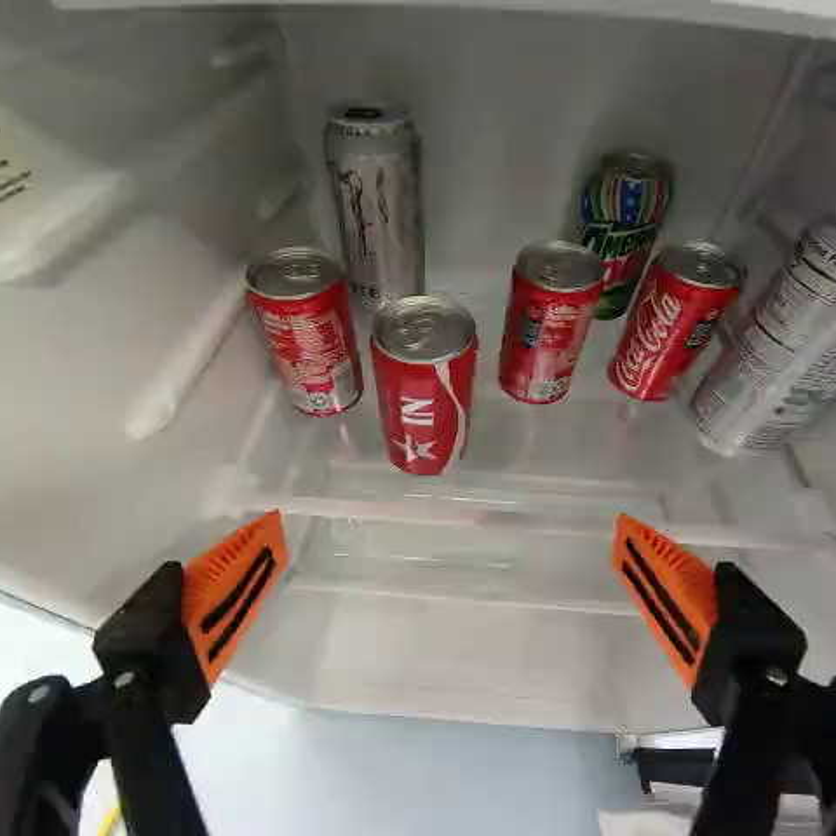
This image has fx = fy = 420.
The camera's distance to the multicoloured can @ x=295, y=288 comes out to 23.5 centimeters.
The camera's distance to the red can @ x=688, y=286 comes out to 25.2 centimeters.
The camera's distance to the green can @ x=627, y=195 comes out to 30.0 centimeters.
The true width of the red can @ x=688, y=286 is 5.4 centimeters.
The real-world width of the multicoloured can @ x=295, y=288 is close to 5.1 centimeters.
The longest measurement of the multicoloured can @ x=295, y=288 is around 11.1 centimeters.
